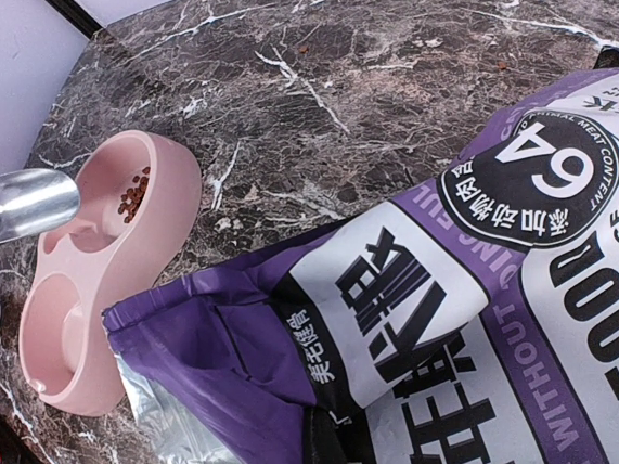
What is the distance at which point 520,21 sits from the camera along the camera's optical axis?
0.918 feet

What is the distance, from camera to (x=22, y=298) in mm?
405

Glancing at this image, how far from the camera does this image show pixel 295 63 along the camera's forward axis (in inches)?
13.88

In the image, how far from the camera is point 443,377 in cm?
10.0

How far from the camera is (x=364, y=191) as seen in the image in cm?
28.1

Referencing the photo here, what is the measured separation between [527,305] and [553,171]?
0.039 metres

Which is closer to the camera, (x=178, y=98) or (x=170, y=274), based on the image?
(x=170, y=274)

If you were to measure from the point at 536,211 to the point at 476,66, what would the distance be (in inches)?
9.91

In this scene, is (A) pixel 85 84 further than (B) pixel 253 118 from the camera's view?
Yes

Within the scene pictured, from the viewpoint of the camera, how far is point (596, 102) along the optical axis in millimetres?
106

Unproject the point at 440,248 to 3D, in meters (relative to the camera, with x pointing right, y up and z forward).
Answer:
(0.036, -0.005, 0.099)

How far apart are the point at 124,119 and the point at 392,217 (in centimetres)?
44.0

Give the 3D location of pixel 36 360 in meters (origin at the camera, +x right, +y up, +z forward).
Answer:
(-0.289, -0.137, 0.304)

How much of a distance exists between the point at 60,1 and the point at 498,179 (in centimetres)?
83.6

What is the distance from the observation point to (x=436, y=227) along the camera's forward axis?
103 mm

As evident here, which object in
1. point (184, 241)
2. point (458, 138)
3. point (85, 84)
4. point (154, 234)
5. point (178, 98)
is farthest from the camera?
point (85, 84)

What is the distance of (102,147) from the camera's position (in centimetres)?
34.4

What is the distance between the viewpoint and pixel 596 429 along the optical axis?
0.065 metres

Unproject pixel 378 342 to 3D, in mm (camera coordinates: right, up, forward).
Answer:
(19, -30, 98)

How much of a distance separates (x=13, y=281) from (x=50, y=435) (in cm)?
24.2

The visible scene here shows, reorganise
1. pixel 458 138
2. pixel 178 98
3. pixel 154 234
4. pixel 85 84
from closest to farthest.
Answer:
pixel 458 138 → pixel 154 234 → pixel 178 98 → pixel 85 84

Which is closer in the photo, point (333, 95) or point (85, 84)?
point (333, 95)

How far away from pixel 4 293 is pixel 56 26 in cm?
53.6
